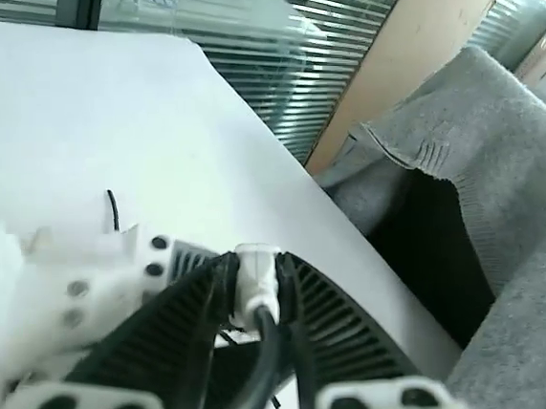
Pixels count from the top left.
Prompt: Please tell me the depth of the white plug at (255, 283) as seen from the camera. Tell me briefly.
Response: Depth: 119 millimetres.

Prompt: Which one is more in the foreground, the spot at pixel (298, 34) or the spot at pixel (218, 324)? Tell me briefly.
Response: Looks like the spot at pixel (218, 324).

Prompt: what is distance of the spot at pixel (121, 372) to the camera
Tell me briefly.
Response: 83 millimetres or so.

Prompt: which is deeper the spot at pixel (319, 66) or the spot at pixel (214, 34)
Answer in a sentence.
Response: The spot at pixel (319, 66), it's more distant.

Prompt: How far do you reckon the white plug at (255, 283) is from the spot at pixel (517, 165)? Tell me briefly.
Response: Straight line: 356 millimetres.

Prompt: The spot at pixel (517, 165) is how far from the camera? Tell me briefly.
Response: Roughly 389 millimetres from the viewpoint.

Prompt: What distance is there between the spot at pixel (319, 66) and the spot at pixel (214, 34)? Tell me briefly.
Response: Best guess: 344 millimetres.

